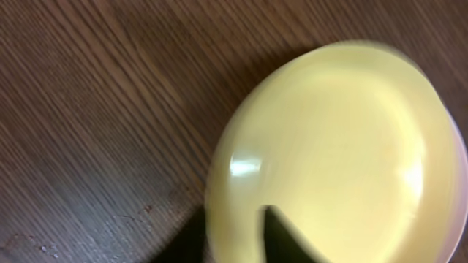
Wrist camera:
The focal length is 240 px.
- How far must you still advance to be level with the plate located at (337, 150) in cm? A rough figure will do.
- 8 cm.
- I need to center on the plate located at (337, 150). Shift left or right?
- Right.
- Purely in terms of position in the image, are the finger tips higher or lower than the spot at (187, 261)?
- Higher.
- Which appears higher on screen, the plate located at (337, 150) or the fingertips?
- The plate located at (337, 150).
